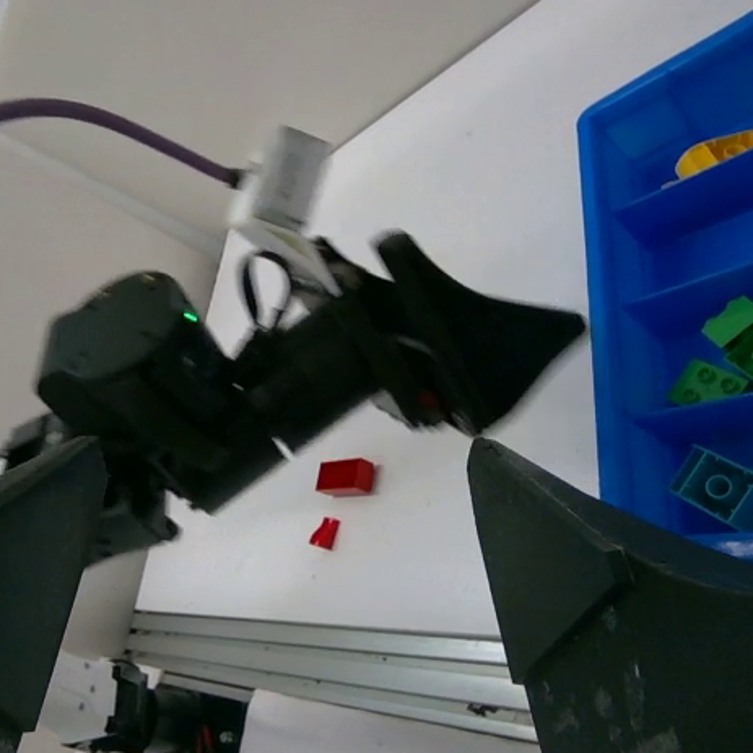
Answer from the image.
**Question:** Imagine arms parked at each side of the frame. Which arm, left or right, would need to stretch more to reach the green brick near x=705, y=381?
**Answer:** left

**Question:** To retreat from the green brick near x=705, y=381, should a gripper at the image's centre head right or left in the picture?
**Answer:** left

